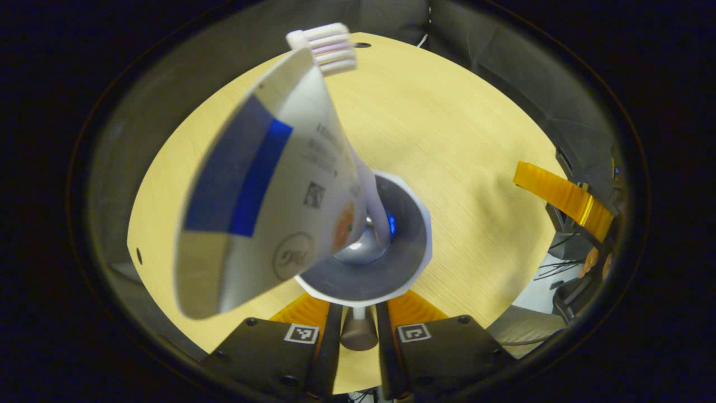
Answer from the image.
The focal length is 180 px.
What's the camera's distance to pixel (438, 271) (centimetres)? 17.0 cm
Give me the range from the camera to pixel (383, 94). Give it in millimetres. 210 mm
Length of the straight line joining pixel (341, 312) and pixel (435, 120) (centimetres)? 26.0 cm
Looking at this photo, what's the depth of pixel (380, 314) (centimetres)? 8.3 cm
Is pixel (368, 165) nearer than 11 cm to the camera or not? no
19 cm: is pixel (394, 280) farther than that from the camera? no
